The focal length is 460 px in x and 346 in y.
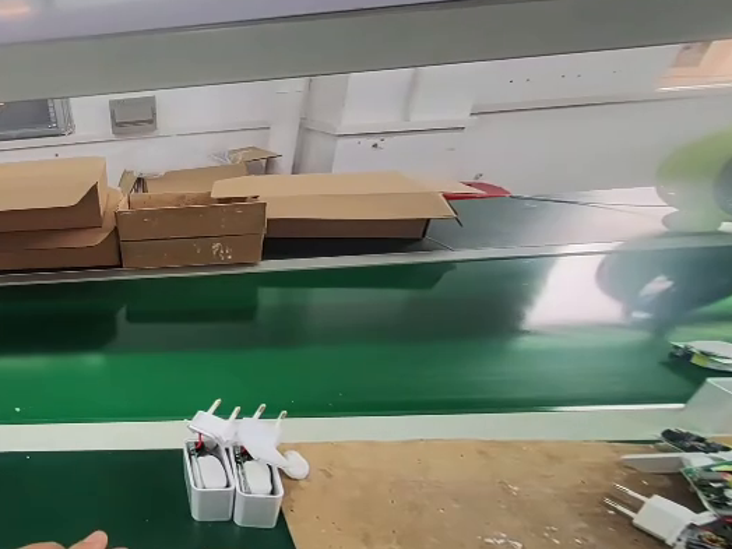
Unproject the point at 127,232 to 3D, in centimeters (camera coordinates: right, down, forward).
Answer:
(-35.9, -9.9, 73.0)

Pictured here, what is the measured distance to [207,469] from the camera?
35.1 cm

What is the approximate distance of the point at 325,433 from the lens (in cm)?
48.1

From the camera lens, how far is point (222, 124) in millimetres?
1969

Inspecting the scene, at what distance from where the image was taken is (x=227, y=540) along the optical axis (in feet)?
1.23

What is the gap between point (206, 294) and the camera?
90.5 cm

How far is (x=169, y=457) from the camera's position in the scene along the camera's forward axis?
37.5 cm

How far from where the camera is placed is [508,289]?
279.5 centimetres

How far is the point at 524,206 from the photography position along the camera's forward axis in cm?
139.2

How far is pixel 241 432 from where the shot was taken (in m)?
0.37
